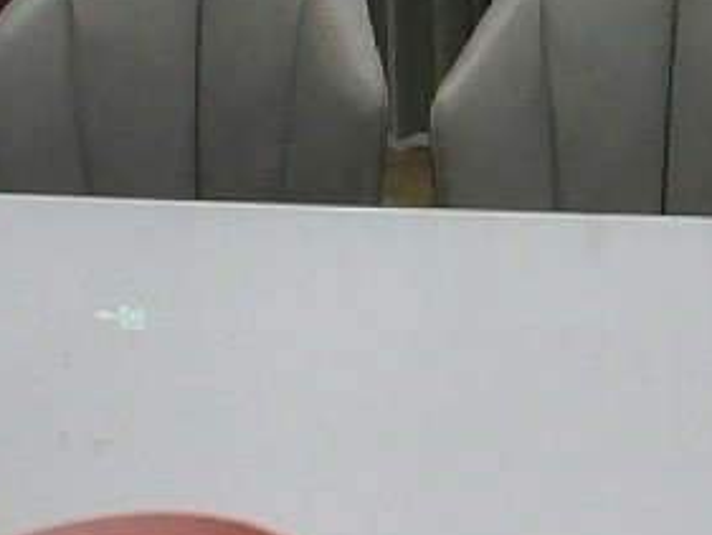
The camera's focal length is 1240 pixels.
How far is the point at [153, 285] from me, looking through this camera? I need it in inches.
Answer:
The camera is 31.0 in from the point at [153, 285].
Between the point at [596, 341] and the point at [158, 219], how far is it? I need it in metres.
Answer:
The distance is about 0.368 m.
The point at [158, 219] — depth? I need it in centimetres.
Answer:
I'd estimate 91.4 cm.
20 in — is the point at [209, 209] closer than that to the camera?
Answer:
No.
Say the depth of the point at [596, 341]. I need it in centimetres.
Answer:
The depth is 67.6 cm.
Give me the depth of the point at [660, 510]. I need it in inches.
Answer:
19.9 in from the camera.
